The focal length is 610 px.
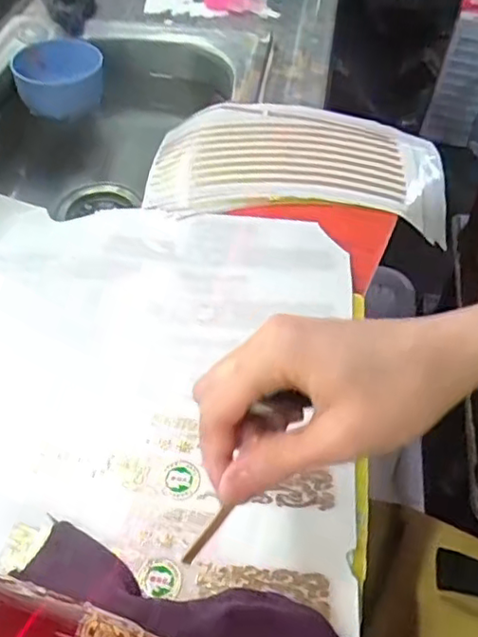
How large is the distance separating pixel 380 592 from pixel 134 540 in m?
0.195

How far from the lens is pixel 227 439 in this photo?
28.5 cm

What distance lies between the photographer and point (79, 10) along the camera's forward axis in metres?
0.763

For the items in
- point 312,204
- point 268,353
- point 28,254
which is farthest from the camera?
point 312,204

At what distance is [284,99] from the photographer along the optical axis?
27.46 inches

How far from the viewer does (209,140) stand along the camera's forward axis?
2.020 feet

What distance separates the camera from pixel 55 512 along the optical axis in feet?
1.205

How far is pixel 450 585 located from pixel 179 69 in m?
0.659

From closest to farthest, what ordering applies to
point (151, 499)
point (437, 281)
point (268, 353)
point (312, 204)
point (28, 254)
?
point (268, 353) → point (151, 499) → point (28, 254) → point (312, 204) → point (437, 281)

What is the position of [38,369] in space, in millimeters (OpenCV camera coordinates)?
(-150, 38, 448)

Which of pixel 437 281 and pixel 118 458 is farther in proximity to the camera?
pixel 437 281

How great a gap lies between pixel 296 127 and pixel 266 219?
138mm

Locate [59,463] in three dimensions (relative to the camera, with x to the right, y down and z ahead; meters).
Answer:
(-0.116, 0.093, 0.386)

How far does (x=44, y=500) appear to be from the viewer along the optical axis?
0.372m

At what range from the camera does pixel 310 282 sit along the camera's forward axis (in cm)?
48.9

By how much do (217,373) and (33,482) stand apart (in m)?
0.167

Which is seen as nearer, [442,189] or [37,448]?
[37,448]

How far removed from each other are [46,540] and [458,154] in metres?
1.672

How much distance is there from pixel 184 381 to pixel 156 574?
0.132m

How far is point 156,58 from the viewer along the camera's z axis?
31.19 inches

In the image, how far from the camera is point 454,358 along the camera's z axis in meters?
0.280

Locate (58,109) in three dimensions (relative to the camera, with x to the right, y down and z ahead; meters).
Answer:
(-0.228, -0.263, 0.765)

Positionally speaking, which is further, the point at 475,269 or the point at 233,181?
the point at 475,269
